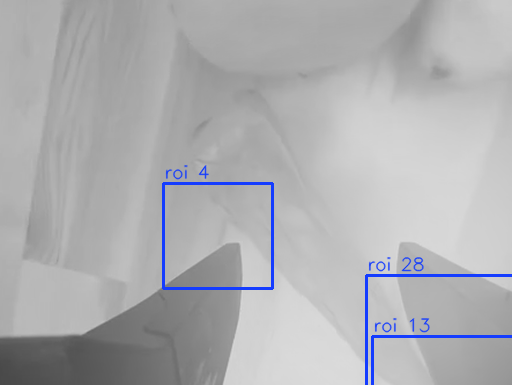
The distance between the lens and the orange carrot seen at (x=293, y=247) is 12.8 centimeters.
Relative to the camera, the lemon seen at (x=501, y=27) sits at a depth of 10.2 centimeters.
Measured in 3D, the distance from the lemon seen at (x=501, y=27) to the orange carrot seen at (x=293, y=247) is 9.2 centimeters.
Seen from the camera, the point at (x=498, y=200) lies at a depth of 14.8 centimeters.
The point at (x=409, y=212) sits 15.1 centimeters from the camera.
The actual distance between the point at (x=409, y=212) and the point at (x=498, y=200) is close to 3.8 centimeters.
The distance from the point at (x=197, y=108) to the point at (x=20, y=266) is 9.8 centimeters.
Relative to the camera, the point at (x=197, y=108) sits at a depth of 14.9 centimeters.
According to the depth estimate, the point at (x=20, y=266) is 16.1 centimeters from the camera.
